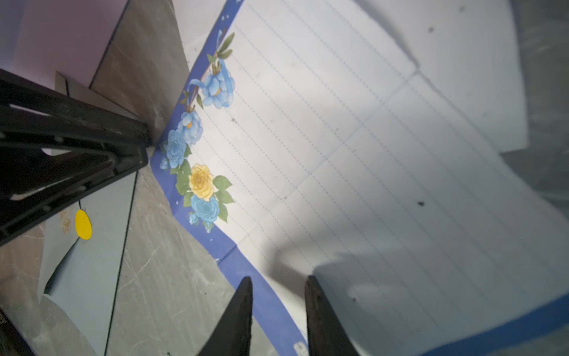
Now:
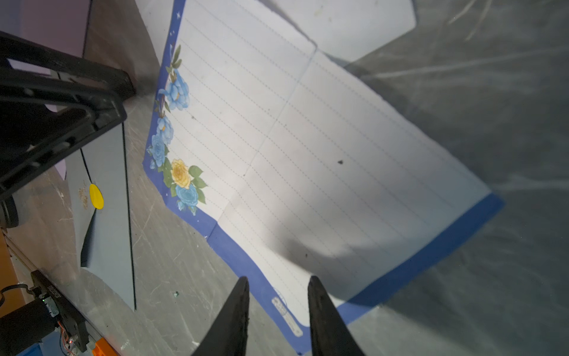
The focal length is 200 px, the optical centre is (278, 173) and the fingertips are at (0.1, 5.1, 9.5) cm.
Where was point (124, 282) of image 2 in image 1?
[97, 326]
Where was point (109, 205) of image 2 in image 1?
[97, 237]
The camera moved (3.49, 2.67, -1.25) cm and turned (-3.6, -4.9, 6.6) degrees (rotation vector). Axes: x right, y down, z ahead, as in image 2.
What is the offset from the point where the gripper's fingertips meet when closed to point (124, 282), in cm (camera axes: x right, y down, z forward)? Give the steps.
In image 1: (97, 326)
Lens distortion: small
Corrected for the turn = (97, 326) rotated by (3.6, 4.9, -6.6) degrees = (149, 315)
Parallax in y = 315 - 282 = 33 px
Pixels from centre = 315 - 173 = 142 px
Depth = (focal length · move down - pixels from centre · move ahead) / parallax = (200 · 2.67 - 142 · (-1.25)) / 33 = (534 - (-177.5)) / 33 = 711.5 / 33 = 21.6 cm
Right of the camera ≈ -16.7 cm
Down from the camera ≈ 11.1 cm
Offset = (right, down, depth) - fingertips = (-16.7, 11.1, 21.6) - (0.1, 5.1, 9.5) = (-16.8, 6.0, 12.1) cm
Between the fingers? no
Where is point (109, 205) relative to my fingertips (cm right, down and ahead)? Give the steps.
In image 1: (97, 237)
Lens distortion: small
Corrected for the turn = (97, 237) rotated by (3.6, 4.9, -6.6) degrees = (136, 237)
Parallax in y = 237 - 205 = 32 px
Pixels from centre = 237 - 173 = 64 px
Depth = (focal length · move down - pixels from centre · move ahead) / parallax = (200 · 2.67 - 64 · (-1.25)) / 32 = (534 - (-80)) / 32 = 614 / 32 = 19.2 cm
Right of the camera ≈ -16.3 cm
Down from the camera ≈ 2.8 cm
Offset = (right, down, depth) - fingertips = (-16.3, 2.8, 19.2) - (0.1, 5.1, 9.5) = (-16.4, -2.3, 9.7) cm
Between the fingers? no
